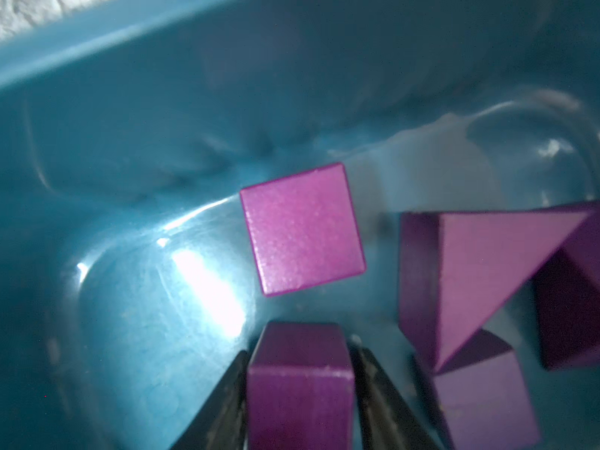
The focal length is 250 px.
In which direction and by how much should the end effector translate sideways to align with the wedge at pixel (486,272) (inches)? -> 1.8 inches right
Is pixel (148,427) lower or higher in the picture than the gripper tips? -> Lower
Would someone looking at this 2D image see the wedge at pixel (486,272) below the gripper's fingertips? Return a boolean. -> False
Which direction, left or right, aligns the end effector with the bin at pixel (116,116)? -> Left
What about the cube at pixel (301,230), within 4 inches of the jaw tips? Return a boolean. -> True
